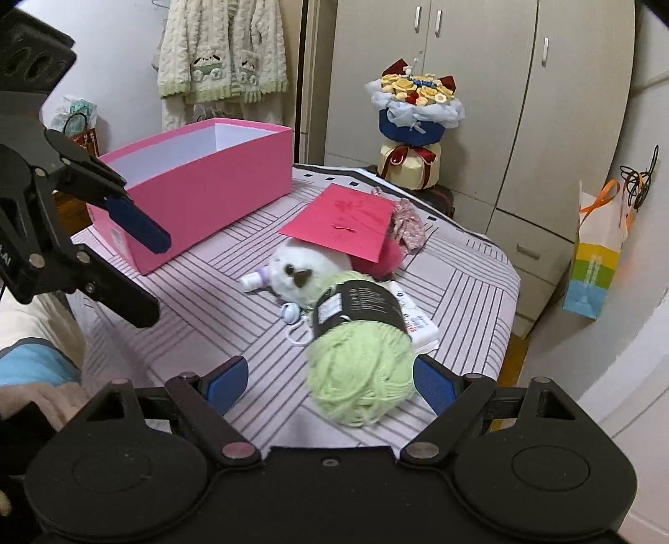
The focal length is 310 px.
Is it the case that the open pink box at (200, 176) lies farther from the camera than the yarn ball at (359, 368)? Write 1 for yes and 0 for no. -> 1
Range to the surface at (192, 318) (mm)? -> around 288mm
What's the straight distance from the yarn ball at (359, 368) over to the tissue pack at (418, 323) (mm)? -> around 115mm
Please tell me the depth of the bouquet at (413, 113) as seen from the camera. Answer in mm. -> around 700mm
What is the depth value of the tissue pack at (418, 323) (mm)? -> around 286mm
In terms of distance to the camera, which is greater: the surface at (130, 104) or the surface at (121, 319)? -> the surface at (130, 104)
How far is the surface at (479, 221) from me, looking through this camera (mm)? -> around 1023mm
